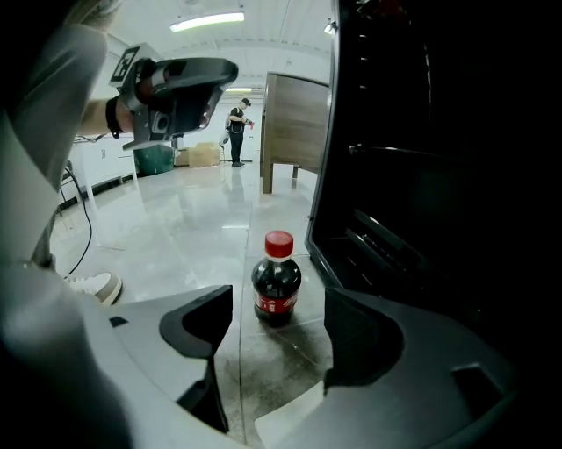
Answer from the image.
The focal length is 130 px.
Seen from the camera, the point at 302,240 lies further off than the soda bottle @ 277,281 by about 274 millimetres.
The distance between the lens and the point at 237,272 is 281 millimetres.
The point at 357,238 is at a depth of 220 millimetres.
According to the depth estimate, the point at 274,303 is 141 millimetres from the camera.
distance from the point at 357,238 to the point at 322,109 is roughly 881 millimetres
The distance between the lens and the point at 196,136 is 4345 millimetres.
